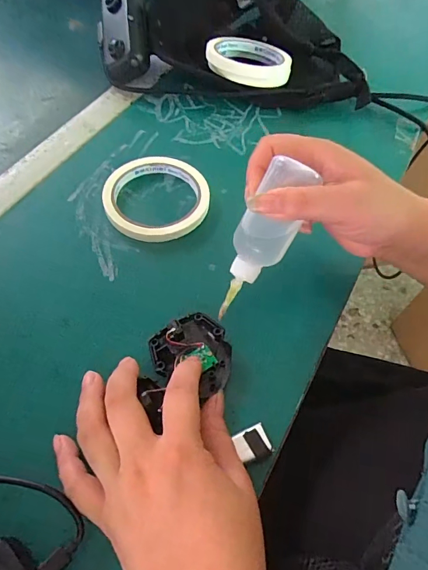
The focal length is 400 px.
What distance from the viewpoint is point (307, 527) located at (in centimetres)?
26.5

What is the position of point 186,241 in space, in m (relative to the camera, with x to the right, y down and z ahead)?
(-0.024, -0.039, 0.354)

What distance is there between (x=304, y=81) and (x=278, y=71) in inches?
1.98

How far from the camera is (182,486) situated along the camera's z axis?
0.20 meters

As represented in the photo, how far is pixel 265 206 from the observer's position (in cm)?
25.1

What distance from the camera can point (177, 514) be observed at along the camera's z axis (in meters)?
0.20

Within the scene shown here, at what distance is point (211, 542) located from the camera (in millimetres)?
193

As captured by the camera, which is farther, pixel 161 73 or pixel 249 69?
pixel 161 73

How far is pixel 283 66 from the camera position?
44.7 centimetres

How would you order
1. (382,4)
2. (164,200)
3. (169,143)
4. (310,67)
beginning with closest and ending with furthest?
(164,200) < (169,143) < (310,67) < (382,4)

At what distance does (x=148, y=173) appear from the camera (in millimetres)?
388

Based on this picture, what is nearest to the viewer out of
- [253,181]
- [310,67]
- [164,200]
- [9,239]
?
[253,181]

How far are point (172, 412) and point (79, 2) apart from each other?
0.64m

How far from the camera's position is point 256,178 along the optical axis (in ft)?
0.90

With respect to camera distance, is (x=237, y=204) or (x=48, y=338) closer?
(x=48, y=338)

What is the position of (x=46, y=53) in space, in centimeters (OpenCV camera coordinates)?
(-21.4, -29.5, 50.8)

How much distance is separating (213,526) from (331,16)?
740 millimetres

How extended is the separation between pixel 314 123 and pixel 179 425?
382 mm

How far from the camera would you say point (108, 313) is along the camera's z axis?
0.31m

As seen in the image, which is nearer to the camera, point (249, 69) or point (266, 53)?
point (249, 69)

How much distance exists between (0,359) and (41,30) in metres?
0.49

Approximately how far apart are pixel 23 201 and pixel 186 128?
0.598 feet

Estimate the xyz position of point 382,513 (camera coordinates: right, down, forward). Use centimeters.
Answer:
(10.9, 14.8, 25.8)
